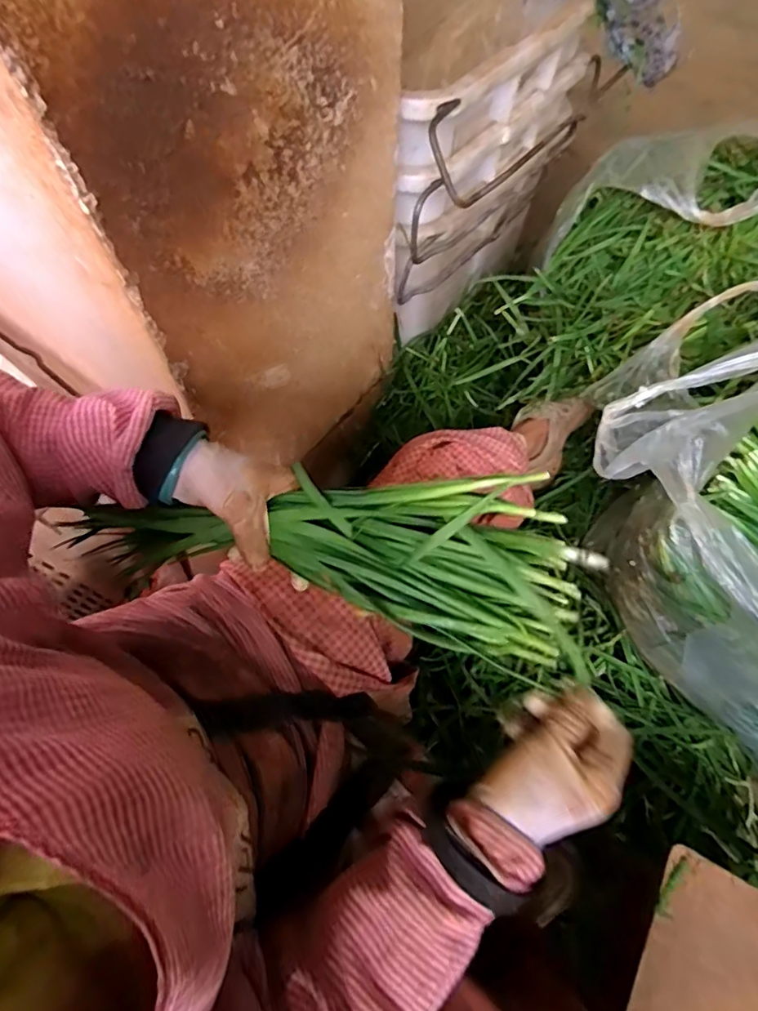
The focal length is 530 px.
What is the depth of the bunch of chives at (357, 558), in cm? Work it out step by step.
Endpoints: (82, 508), (577, 619)
Real span ≈ 36.5 cm
Span in the image = √((577 - 82)² + (619 - 508)²) = 507 px
Depth = focal length × real span / span in the image = 530 × 36.5 / 507 = 38.2 cm
